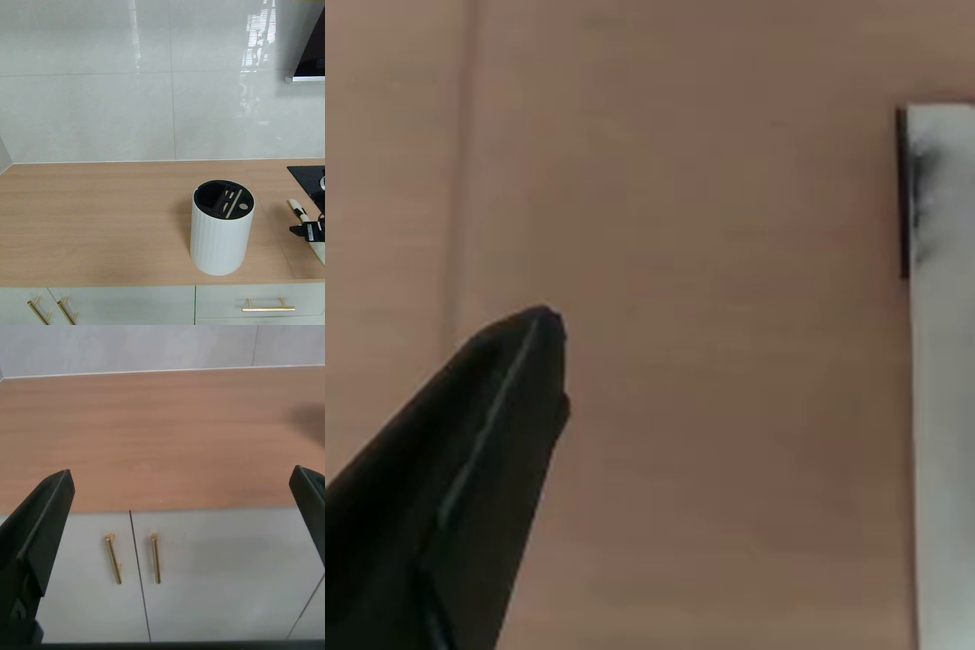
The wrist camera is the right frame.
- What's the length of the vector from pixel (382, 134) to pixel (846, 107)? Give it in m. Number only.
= 0.096
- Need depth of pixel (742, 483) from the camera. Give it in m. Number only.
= 0.185
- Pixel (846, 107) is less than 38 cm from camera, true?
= Yes
